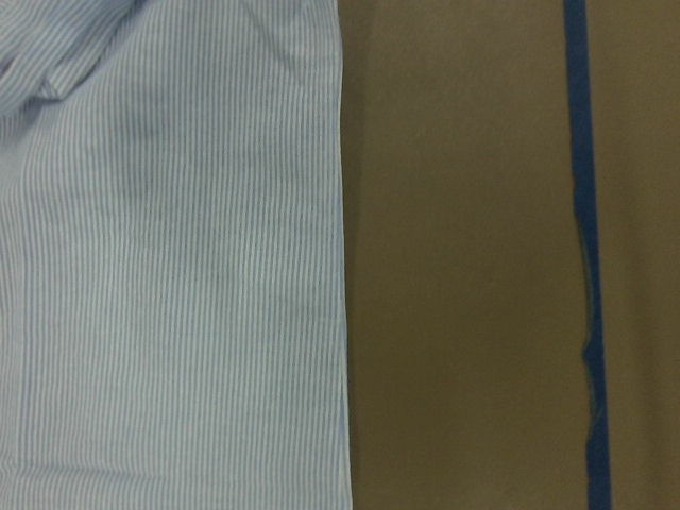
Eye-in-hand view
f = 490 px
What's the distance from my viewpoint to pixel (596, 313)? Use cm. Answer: 21.7 centimetres
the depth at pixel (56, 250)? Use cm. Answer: 22.8 centimetres
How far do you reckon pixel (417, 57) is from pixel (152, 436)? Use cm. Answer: 21.4 centimetres
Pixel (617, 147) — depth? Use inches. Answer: 8.6 inches
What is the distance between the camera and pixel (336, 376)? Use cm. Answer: 22.3 centimetres
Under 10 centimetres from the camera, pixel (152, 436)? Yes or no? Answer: No
